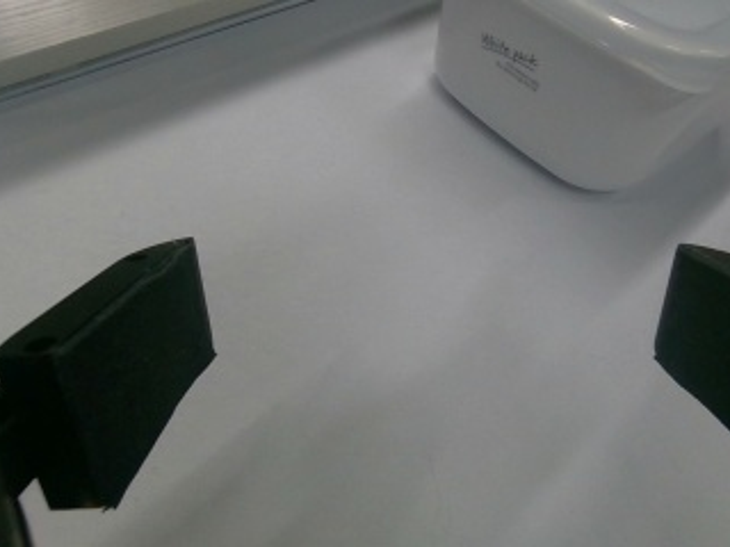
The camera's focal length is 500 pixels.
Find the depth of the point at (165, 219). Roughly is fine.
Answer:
6 inches.
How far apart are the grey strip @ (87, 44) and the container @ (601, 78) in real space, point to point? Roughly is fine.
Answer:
7 inches.
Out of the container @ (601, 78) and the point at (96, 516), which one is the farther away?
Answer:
The container @ (601, 78).
